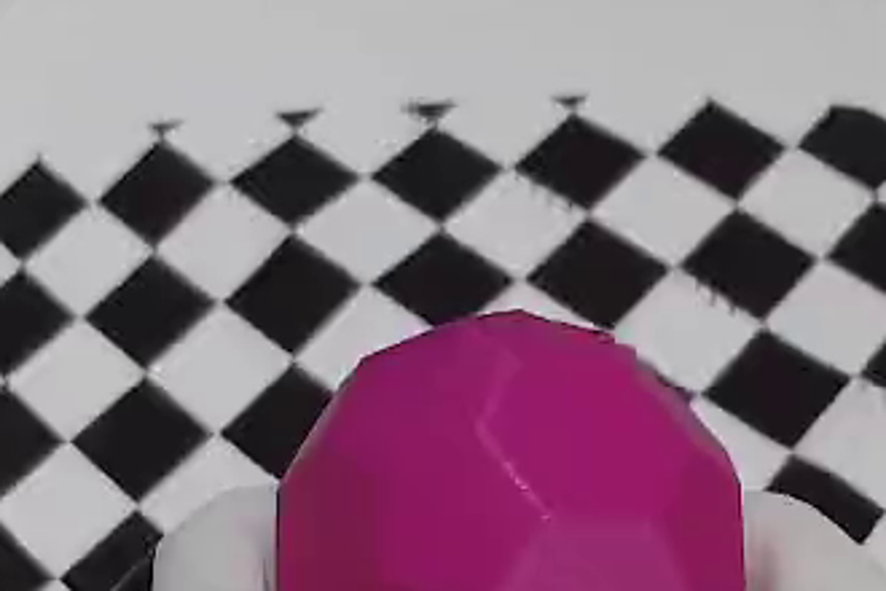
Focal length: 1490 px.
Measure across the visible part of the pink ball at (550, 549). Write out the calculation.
Real size ≈ 3.6 cm
Edges: (277, 549), (742, 549)
Size in the image = 742 − 277 = 465 px
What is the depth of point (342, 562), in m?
0.105
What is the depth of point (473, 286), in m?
0.271
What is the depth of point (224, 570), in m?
0.105
